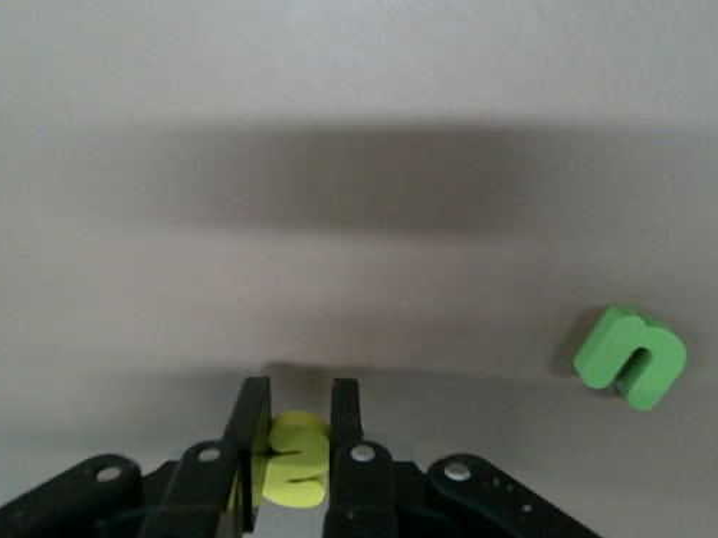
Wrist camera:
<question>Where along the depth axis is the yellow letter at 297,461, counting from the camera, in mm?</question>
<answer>Around 148 mm</answer>
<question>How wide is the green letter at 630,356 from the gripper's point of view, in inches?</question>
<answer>Around 1.0 in</answer>
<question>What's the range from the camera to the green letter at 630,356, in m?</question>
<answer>Around 0.160 m</answer>
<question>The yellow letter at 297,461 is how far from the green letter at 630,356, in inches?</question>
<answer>Around 3.9 in</answer>
